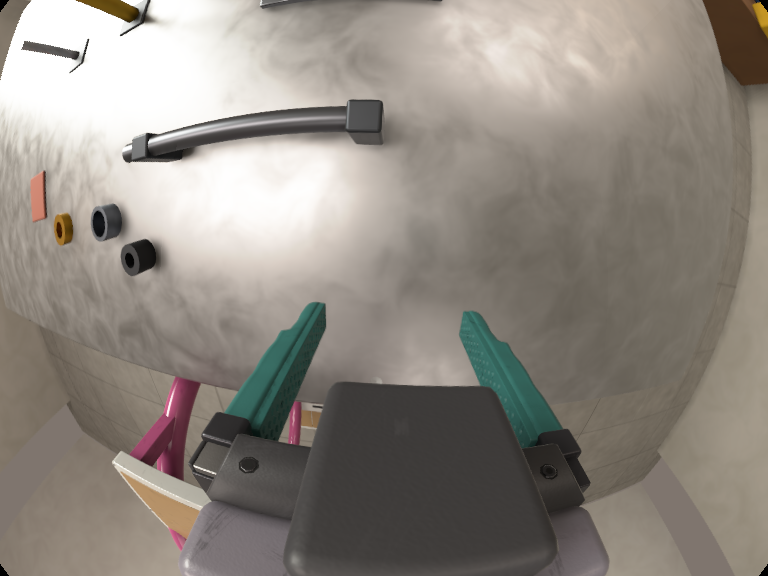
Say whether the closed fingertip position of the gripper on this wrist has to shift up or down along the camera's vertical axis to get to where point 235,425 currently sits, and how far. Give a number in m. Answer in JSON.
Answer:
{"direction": "down", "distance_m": 0.020}

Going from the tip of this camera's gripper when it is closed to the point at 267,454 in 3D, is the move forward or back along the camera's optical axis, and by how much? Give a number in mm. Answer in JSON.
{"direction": "back", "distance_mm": 115}

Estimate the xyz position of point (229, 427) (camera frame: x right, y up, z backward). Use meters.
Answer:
(-0.044, -0.039, -0.065)

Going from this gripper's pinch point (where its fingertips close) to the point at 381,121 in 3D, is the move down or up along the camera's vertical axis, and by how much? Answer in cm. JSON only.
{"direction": "up", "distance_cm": 13.0}

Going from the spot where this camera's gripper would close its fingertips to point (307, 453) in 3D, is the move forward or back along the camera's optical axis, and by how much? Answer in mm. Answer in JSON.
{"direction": "back", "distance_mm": 113}

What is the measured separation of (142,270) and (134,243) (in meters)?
0.033

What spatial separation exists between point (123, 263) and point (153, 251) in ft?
0.141

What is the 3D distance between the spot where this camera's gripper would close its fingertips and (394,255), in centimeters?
10.1

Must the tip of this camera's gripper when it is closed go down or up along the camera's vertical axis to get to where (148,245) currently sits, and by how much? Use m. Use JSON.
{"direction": "up", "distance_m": 0.068}

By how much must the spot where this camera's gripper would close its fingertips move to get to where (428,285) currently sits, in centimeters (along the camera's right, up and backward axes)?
(3.6, 2.1, -9.7)

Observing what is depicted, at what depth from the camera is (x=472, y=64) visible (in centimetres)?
19.4

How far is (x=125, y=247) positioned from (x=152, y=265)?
0.042 m

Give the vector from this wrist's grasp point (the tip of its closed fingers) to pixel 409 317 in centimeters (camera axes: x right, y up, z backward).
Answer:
(1.9, -1.0, -10.9)

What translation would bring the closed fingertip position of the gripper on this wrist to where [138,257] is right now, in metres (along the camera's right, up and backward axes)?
(-0.277, 0.052, -0.063)

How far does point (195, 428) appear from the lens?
1560 mm

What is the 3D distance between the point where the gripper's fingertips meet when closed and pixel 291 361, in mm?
75

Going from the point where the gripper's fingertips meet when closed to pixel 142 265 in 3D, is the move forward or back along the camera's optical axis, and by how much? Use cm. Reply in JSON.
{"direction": "forward", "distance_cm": 7.2}

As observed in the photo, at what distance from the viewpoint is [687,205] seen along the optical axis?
21.6cm

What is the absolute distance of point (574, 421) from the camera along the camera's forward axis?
4.738ft

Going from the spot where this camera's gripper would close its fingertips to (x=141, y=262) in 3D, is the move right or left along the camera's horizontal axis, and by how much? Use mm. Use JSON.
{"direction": "left", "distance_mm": 277}
